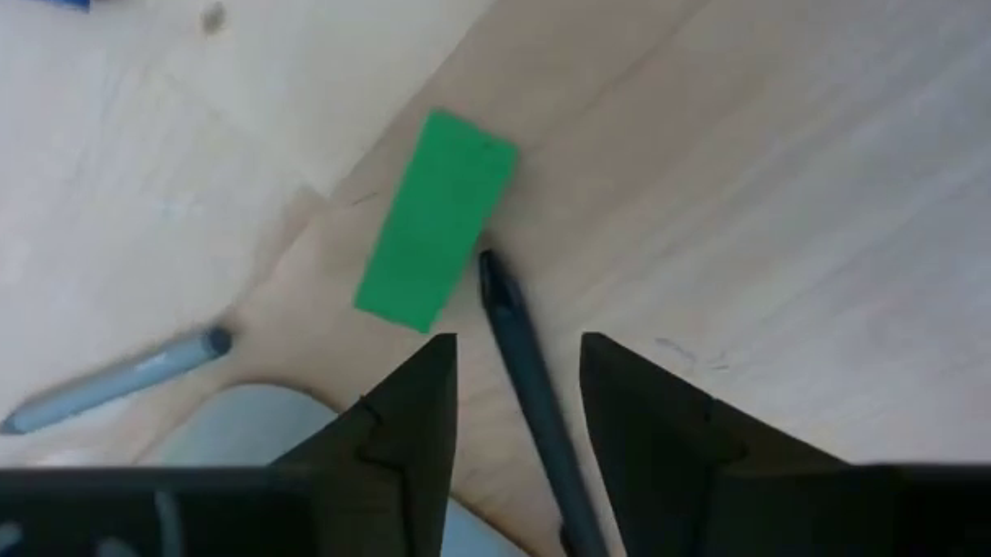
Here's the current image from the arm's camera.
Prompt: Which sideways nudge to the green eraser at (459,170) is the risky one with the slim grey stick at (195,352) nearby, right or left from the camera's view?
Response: left

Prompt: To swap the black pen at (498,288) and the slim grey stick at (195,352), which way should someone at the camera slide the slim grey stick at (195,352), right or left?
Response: right

